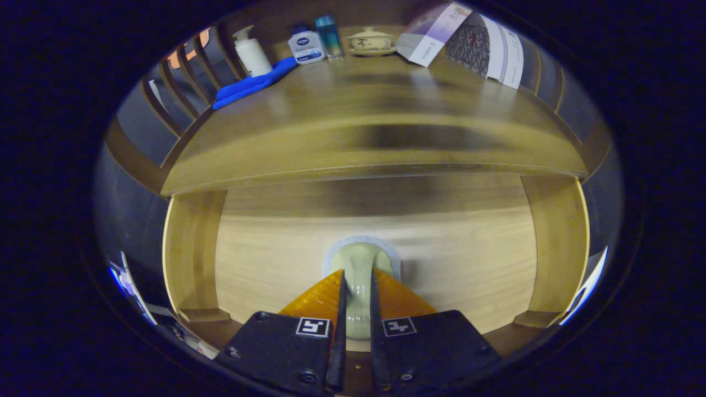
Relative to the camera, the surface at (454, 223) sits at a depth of 185mm.
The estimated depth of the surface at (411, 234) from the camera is 188mm.
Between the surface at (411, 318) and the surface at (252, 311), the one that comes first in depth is the surface at (411, 318).
